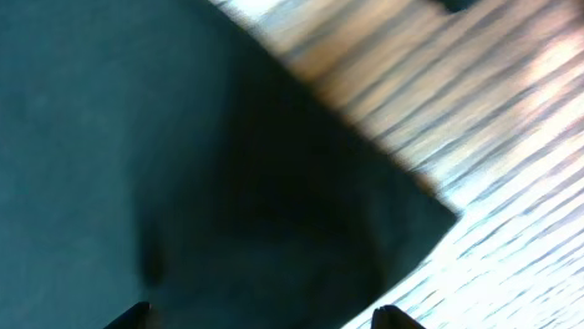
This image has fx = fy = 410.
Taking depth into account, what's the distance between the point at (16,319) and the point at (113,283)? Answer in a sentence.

The distance from the point at (16,319) to the point at (113,283) is 0.034 m.

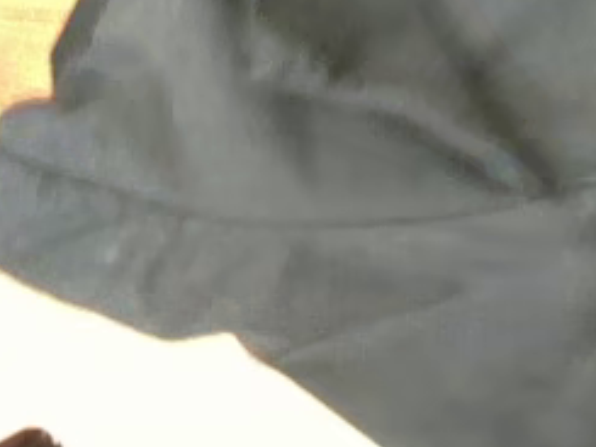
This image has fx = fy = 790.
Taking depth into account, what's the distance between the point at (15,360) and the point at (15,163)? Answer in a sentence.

The distance from the point at (15,360) to the point at (15,163) is 0.137 m.

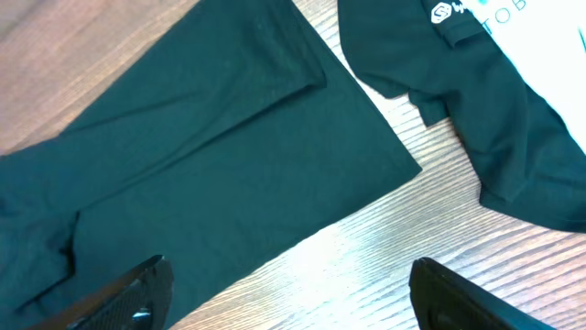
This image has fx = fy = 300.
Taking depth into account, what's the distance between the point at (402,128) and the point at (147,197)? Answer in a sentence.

The distance from the point at (402,128) to the point at (147,197) is 0.324 m.

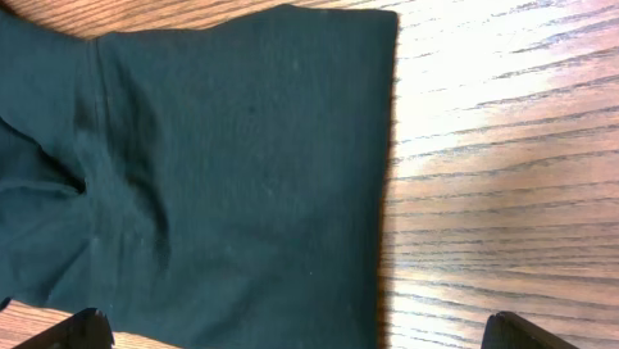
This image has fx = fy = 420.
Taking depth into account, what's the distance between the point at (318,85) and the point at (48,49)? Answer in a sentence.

The distance from the point at (318,85) to the point at (48,49) is 0.188 m.

